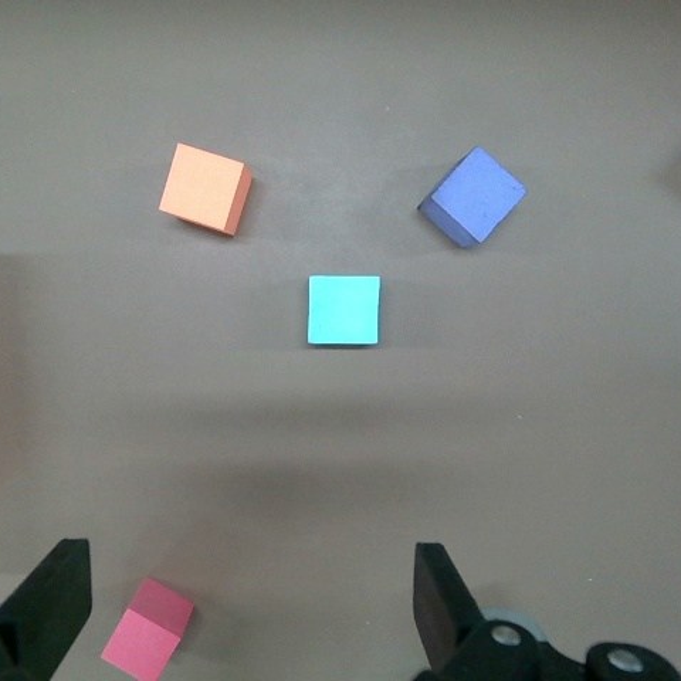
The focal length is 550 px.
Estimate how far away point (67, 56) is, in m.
0.52
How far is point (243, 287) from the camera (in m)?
0.54
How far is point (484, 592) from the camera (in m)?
0.56
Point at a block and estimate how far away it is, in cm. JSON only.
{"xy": [478, 192], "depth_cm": 46.3}
